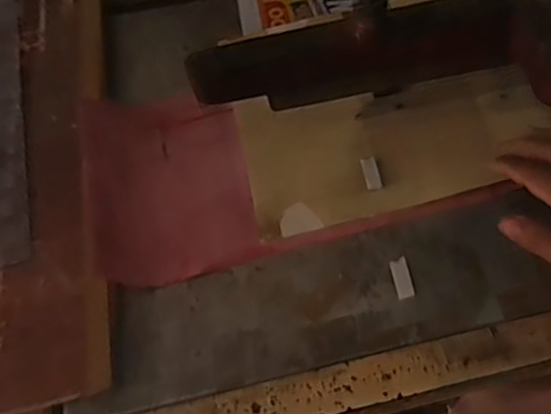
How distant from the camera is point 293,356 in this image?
404mm

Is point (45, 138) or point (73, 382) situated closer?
point (73, 382)

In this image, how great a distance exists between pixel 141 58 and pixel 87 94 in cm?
6.1

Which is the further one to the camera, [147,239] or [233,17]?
[233,17]

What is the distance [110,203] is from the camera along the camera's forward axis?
0.493 m

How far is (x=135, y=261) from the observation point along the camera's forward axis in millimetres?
462

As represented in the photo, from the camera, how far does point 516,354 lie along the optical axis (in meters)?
0.372

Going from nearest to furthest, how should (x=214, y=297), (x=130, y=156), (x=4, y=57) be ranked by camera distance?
(x=214, y=297) < (x=130, y=156) < (x=4, y=57)

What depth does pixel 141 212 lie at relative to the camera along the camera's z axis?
19.25 inches

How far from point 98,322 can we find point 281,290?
0.125 m

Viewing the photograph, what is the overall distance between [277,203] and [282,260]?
50 millimetres

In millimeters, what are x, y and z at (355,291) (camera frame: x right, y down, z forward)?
(58, 61, 421)

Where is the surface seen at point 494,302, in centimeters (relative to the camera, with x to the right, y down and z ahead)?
(15.5, 6.7, 39.4)

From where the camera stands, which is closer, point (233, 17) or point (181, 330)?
point (181, 330)

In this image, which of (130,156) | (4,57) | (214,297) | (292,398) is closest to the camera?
(292,398)

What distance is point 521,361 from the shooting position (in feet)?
1.216

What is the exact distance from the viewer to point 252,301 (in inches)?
17.08

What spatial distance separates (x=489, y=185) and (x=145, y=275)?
266 mm

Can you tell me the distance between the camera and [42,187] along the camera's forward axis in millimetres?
506

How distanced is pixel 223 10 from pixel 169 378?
369 millimetres

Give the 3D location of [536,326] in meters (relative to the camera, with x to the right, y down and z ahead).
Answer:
(0.183, 0.083, 0.385)

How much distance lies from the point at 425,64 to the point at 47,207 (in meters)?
0.304

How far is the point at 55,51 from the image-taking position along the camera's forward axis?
601 millimetres
